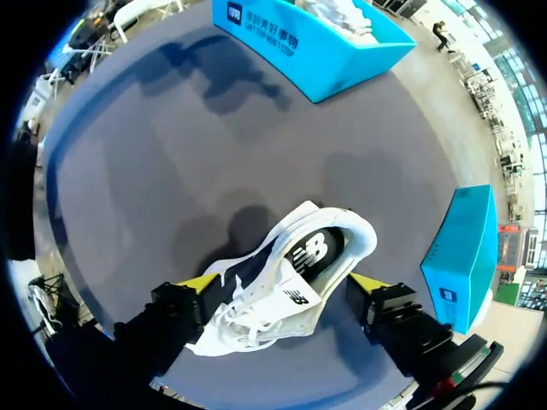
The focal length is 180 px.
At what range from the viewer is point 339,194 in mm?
273

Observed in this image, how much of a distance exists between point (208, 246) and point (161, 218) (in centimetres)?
8.2

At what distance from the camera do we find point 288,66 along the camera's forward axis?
233mm

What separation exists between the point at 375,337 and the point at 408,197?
337 millimetres

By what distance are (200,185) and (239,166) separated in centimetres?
6.2

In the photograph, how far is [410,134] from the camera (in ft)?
1.06

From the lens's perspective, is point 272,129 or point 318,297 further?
point 272,129

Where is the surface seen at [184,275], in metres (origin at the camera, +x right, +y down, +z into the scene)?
(-0.147, 0.096, 0.221)

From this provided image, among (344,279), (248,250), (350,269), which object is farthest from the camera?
(344,279)

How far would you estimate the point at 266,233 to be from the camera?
9.76 inches

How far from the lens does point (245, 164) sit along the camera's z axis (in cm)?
24.5

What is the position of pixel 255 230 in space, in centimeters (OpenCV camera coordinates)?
(-4.1, 2.8, 24.5)

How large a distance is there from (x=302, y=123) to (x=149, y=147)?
0.825 feet

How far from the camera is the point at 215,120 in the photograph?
237mm

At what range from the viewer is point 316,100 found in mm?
260

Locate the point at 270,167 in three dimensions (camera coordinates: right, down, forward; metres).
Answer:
(-0.021, -0.060, 0.252)

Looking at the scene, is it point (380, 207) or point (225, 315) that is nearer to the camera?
point (225, 315)

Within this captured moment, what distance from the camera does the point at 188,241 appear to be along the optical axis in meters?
0.23

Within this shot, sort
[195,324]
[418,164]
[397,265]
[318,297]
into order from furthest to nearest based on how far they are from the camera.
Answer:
[418,164]
[397,265]
[318,297]
[195,324]

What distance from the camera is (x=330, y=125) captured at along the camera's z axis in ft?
0.90

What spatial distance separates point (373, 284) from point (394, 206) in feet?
0.90

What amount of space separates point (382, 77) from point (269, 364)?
68.8 cm
